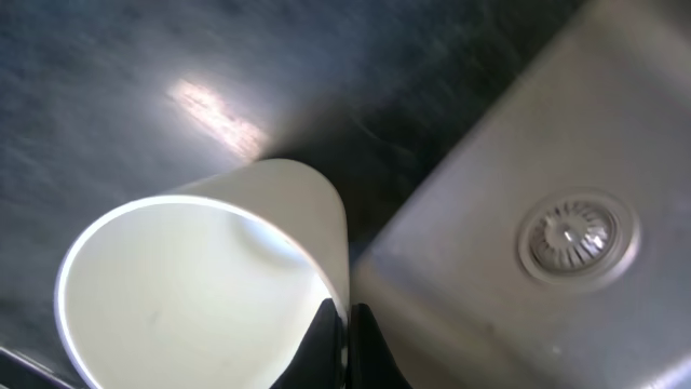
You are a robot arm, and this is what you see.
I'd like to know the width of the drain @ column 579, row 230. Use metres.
My estimate is 0.051 m.

